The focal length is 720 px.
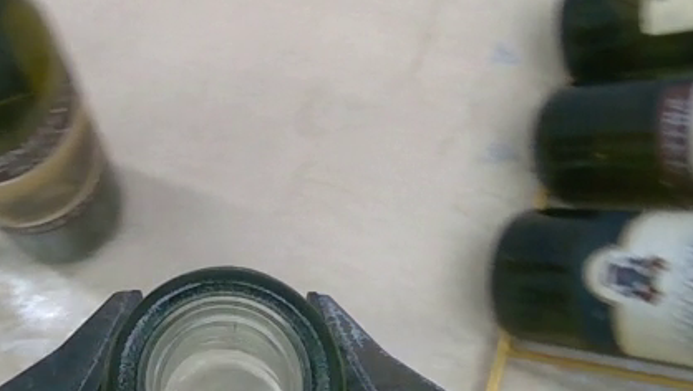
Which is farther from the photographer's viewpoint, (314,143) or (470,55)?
(470,55)

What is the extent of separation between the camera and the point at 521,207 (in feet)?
1.525

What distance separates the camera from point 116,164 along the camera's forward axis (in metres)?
0.434

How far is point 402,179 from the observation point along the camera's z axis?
1.507 feet

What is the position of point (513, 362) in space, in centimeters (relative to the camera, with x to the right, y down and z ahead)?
(9.4, 9.6, 43.1)

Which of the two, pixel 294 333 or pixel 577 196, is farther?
pixel 577 196

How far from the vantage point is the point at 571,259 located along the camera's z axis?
37.2 centimetres

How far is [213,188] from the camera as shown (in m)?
0.439

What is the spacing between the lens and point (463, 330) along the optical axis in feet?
1.423

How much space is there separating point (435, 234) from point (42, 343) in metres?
0.242

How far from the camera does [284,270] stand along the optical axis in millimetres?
429

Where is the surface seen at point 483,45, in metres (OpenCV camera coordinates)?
(0.087, -0.099, 0.500)

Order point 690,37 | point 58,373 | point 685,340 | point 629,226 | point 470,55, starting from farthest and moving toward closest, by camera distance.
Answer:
1. point 470,55
2. point 690,37
3. point 629,226
4. point 685,340
5. point 58,373

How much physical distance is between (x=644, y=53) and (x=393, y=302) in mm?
196

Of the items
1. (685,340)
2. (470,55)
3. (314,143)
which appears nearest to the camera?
(685,340)

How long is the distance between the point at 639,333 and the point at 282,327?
0.917ft

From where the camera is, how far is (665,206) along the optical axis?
0.397 meters

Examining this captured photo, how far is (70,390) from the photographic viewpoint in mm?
89

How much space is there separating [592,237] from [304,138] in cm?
17.9

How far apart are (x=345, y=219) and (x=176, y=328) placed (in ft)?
1.110

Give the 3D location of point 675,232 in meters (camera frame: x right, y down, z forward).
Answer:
(0.146, 0.017, 0.350)

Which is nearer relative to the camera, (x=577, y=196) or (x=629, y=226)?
(x=629, y=226)

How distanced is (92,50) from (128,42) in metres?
0.025
